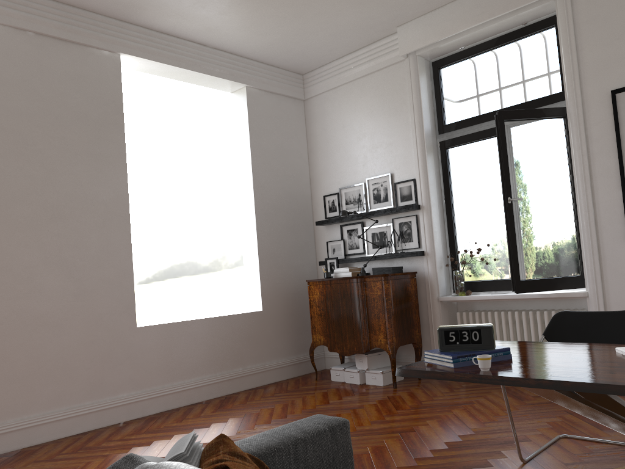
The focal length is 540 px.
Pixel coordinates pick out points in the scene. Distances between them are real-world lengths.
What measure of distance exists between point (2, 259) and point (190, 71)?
2873mm

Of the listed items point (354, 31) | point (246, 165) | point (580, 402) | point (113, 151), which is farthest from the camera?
point (246, 165)

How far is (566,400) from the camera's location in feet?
8.02

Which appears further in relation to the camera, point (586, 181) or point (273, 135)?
point (273, 135)

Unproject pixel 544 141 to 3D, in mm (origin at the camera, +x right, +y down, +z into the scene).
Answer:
(2232, -1011, 5215)

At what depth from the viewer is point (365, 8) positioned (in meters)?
5.69

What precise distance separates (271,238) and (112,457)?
331cm

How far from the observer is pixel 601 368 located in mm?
2310

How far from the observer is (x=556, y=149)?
205 inches

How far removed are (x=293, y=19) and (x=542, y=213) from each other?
10.7 ft

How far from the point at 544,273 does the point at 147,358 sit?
13.0ft

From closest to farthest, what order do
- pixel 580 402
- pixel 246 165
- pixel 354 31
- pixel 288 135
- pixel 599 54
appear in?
pixel 580 402 → pixel 599 54 → pixel 354 31 → pixel 246 165 → pixel 288 135

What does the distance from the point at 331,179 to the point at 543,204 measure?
2.79 m

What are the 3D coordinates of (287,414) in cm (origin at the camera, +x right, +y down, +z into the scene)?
(-23, 154, 495)

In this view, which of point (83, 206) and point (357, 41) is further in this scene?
point (357, 41)

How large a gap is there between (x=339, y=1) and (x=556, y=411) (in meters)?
4.32

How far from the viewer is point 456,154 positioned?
6138 mm

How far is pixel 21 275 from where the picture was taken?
467 cm

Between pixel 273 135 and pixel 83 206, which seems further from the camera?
pixel 273 135

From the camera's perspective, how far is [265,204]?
6.75 meters

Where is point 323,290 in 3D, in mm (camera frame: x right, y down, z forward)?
(131, 519, 6286)

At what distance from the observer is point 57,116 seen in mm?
5019

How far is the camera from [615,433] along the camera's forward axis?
3.73 m
